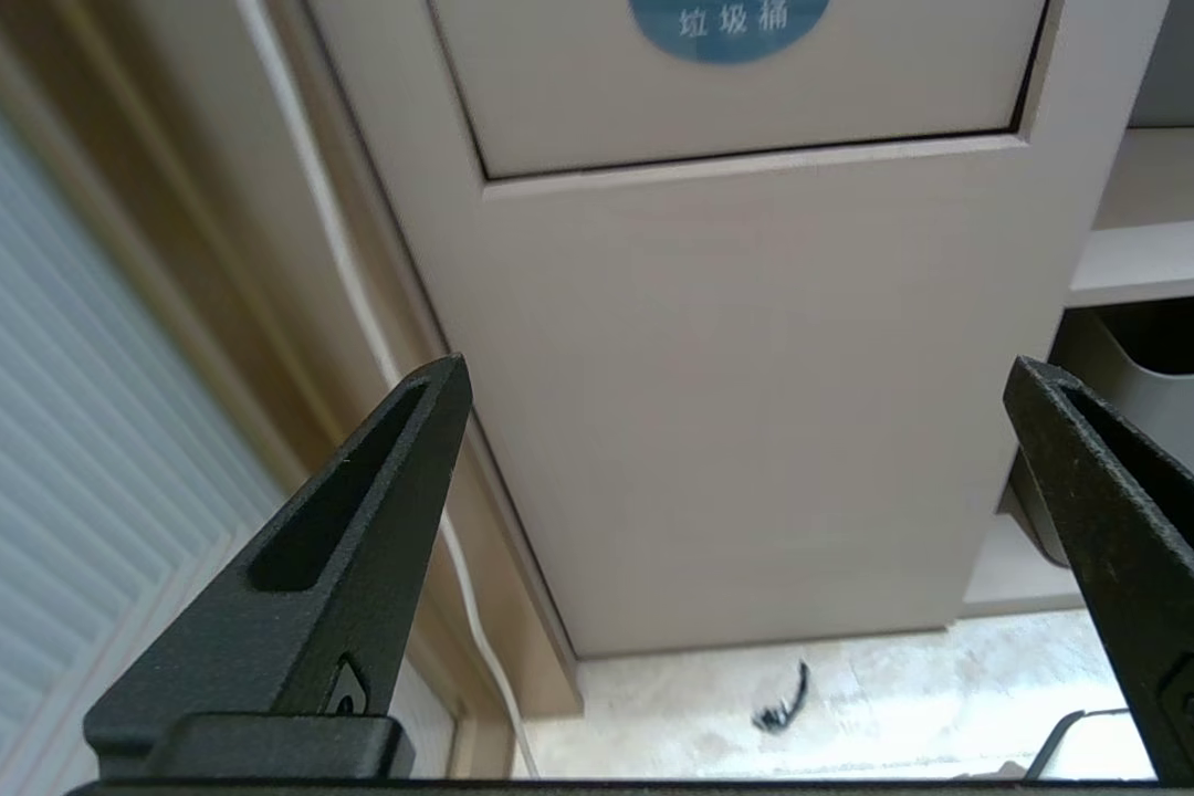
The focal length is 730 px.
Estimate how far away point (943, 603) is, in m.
0.688
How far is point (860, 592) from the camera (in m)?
0.670
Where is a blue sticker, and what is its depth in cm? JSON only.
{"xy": [710, 31], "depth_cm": 33.4}
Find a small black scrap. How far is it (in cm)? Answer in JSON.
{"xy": [774, 716], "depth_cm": 69.1}
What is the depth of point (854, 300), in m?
0.433
